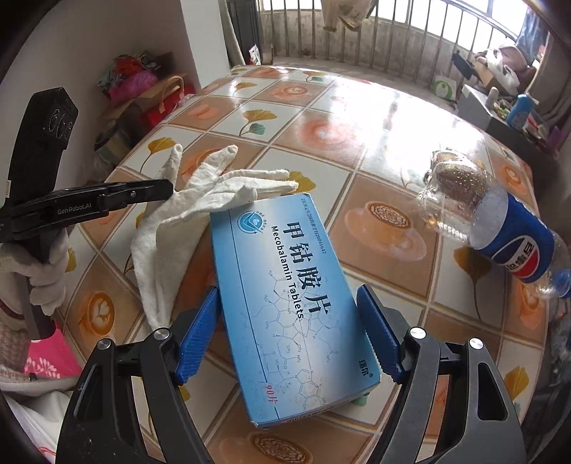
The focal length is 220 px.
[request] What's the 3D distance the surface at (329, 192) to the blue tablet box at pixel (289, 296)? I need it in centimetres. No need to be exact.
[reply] 11cm
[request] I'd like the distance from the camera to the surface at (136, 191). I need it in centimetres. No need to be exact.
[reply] 14cm
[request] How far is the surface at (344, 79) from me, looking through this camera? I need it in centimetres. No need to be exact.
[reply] 34cm
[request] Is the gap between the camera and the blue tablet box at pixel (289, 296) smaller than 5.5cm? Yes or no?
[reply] no
